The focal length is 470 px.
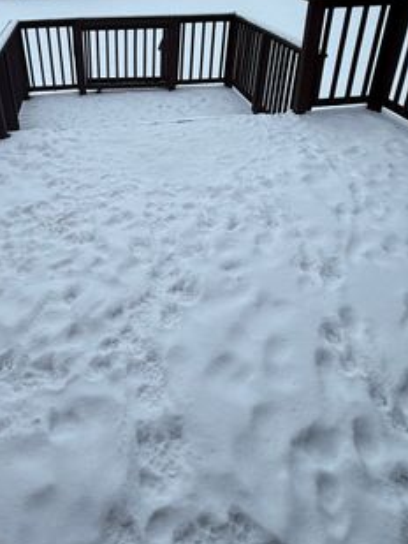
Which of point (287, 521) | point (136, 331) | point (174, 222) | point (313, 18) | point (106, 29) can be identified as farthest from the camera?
point (106, 29)

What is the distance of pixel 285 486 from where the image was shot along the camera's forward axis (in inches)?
70.5

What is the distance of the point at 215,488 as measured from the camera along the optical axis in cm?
175

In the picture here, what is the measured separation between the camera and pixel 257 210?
296cm

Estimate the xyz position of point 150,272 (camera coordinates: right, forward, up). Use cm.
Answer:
(-30, 249, 2)

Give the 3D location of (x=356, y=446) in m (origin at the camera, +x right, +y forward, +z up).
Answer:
(0.51, 1.93, -0.59)

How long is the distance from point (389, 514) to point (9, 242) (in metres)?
2.11

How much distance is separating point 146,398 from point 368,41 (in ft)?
32.0

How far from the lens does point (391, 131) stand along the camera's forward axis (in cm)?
402

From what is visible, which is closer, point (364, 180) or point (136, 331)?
point (136, 331)

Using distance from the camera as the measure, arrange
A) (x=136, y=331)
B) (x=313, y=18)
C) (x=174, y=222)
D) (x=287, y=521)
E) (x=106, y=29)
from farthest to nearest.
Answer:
(x=106, y=29), (x=313, y=18), (x=174, y=222), (x=136, y=331), (x=287, y=521)

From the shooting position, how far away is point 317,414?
1990 mm

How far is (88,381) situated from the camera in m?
2.00

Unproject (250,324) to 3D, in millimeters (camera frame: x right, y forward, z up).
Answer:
(188, 2268, -214)

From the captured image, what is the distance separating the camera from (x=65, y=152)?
3.61 m

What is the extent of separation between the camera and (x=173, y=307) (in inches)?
91.5

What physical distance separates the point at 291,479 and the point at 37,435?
906 millimetres

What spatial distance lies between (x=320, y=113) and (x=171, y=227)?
89.2 inches

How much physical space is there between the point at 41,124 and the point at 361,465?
4.76 meters

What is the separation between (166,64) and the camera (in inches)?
248

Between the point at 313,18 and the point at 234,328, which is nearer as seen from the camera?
the point at 234,328

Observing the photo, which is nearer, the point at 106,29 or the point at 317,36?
the point at 317,36

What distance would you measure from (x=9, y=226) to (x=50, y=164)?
854 millimetres
